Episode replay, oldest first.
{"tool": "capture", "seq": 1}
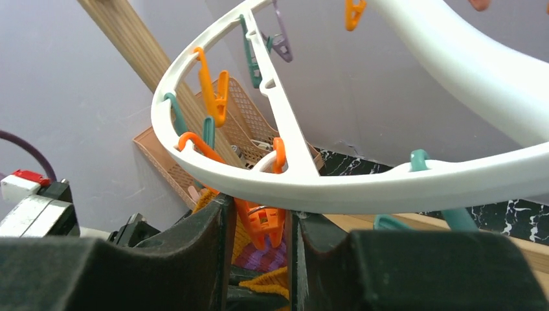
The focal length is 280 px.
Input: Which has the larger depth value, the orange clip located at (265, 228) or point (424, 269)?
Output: The orange clip located at (265, 228) is the more distant one.
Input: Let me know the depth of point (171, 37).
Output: That's 75.8 centimeters.
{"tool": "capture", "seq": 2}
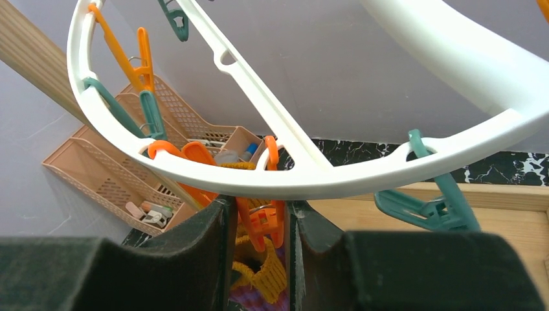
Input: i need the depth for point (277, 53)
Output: Looks like 61.1 centimeters.
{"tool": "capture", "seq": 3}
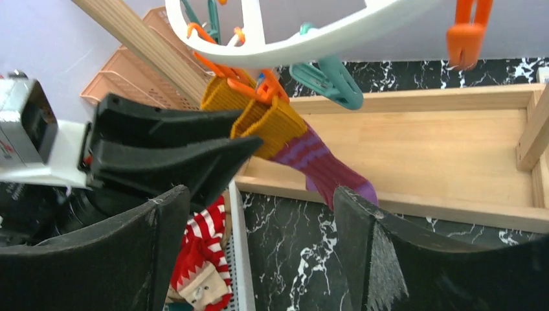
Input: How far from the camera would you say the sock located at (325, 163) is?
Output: About 29.0 centimeters.
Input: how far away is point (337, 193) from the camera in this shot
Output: Estimated at 13.8 centimeters.
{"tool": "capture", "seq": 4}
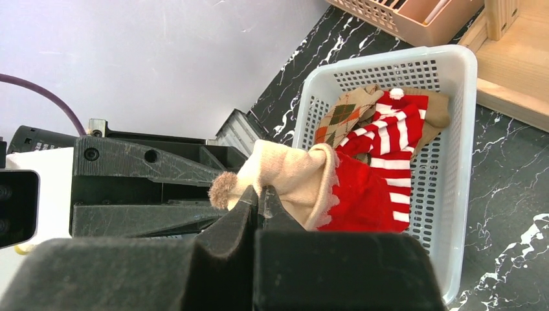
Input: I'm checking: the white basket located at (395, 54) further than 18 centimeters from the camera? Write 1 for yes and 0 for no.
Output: 1
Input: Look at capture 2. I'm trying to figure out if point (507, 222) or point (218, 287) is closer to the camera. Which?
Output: Point (218, 287) sits closer.
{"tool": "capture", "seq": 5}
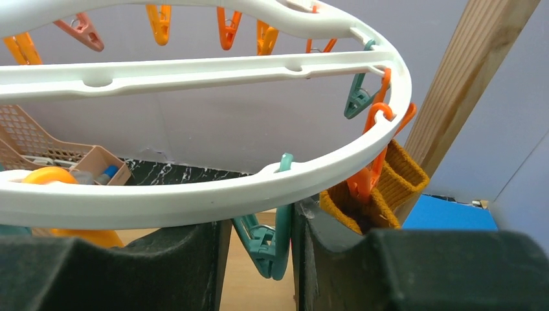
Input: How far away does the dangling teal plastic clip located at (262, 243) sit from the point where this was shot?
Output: Its depth is about 12.4 centimeters.
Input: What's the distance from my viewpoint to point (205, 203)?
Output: Its depth is about 8.8 centimeters.
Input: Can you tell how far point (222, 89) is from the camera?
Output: That's 59.5 centimeters.
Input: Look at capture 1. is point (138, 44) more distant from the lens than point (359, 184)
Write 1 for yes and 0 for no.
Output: 1
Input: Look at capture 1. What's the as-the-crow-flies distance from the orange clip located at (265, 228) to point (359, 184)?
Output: It's about 6.1 centimeters.
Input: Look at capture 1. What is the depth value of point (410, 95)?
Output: Close to 55.7 centimeters.
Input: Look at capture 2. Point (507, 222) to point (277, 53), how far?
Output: Looks like 51.8 centimeters.
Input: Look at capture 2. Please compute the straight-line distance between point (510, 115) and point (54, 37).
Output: approx 81.0 centimeters
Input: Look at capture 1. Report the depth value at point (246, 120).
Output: The camera is 90.3 centimeters from point (246, 120).
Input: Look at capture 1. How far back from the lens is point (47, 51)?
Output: It's roughly 60.0 centimeters from the lens.
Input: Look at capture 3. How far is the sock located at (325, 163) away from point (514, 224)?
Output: ~32.2 centimeters
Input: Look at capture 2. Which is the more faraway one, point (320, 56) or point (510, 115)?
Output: Looks like point (320, 56).
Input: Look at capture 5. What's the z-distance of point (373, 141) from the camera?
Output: Roughly 11.8 centimeters.
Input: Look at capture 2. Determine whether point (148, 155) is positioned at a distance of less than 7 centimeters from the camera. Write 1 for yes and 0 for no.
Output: 0
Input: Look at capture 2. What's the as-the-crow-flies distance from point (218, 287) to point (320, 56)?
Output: Estimated: 55.0 centimeters.
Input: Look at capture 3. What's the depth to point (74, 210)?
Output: Somewhere near 22.7 centimeters.
